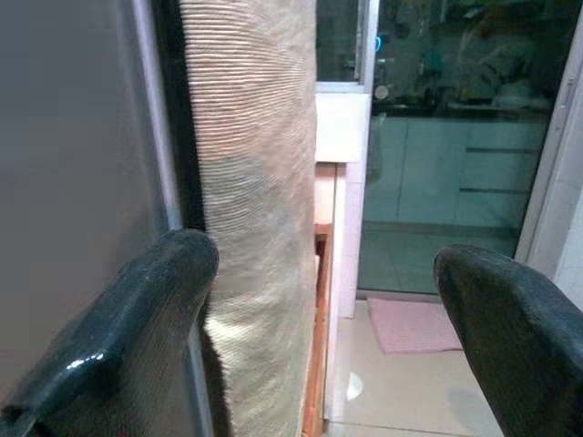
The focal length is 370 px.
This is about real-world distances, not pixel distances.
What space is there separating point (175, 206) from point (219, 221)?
19mm

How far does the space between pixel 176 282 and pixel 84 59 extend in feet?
0.327

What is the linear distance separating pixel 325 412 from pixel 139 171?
87.4cm

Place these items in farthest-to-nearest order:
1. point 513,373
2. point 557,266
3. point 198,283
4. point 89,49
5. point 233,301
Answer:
point 557,266 → point 233,301 → point 89,49 → point 198,283 → point 513,373

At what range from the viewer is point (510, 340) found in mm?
69

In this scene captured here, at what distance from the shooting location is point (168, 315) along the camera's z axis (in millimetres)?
72

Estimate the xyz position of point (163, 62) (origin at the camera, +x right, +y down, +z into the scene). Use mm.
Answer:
(-48, -58, 134)

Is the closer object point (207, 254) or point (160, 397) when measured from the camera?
point (160, 397)

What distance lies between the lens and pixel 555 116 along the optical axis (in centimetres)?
106.5

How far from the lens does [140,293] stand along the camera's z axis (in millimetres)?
65

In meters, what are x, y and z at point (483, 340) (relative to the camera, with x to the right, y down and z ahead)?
(0.039, 0.025, 0.077)

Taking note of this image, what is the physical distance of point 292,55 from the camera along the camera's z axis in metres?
0.170

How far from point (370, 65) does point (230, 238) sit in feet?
3.431

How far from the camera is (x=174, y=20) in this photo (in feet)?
0.416

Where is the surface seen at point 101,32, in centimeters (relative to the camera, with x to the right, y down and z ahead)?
(-6.6, -6.5, 12.7)

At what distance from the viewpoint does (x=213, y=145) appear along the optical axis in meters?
0.142

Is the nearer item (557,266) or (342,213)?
(342,213)

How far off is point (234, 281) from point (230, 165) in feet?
0.165

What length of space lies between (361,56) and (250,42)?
1.037m

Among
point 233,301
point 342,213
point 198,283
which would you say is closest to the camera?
point 198,283

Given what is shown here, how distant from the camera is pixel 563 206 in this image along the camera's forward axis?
1.069 metres

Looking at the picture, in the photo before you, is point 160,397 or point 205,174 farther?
point 205,174

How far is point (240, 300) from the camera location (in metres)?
0.166
